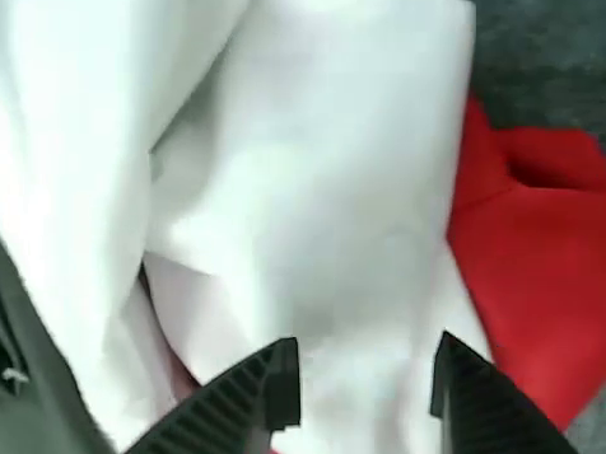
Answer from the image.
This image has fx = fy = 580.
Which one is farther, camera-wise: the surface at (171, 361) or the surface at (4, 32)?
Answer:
the surface at (171, 361)
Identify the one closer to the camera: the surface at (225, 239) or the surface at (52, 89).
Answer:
the surface at (52, 89)
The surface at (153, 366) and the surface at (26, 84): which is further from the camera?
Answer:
the surface at (153, 366)
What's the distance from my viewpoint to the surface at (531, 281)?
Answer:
0.154 meters
